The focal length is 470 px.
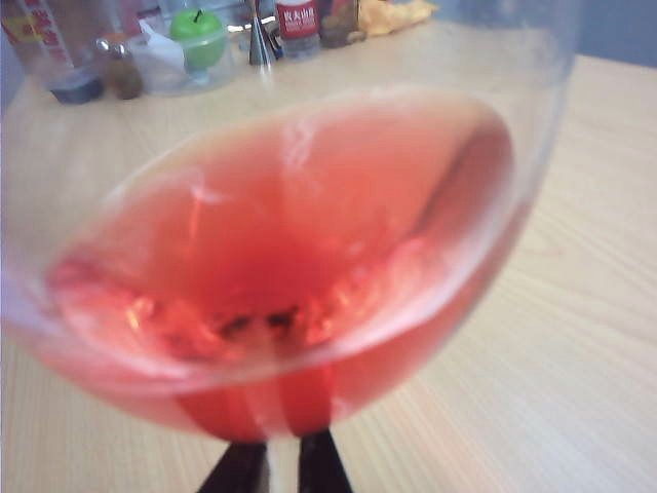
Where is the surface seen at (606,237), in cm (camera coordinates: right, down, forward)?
(17.6, -0.5, 30.4)

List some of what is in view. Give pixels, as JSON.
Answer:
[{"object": "goblet", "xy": [277, 268]}]

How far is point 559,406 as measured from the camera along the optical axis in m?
0.21

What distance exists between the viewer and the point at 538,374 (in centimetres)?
22.5

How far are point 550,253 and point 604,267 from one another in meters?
0.03

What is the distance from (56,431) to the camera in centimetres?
23.7

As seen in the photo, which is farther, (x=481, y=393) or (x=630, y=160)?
(x=630, y=160)

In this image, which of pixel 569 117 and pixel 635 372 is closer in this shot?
pixel 635 372

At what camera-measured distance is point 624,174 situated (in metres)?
0.36

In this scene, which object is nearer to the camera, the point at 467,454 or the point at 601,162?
the point at 467,454

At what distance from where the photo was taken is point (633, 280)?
0.875 ft

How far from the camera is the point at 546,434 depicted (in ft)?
0.65

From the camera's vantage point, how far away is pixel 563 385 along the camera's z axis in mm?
218

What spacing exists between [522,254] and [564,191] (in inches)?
3.52

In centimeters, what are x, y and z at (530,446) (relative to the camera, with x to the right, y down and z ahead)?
(8.2, 8.4, 19.6)

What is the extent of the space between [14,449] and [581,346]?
28.7 cm

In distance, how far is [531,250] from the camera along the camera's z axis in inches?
11.99

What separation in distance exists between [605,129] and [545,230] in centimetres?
18.3
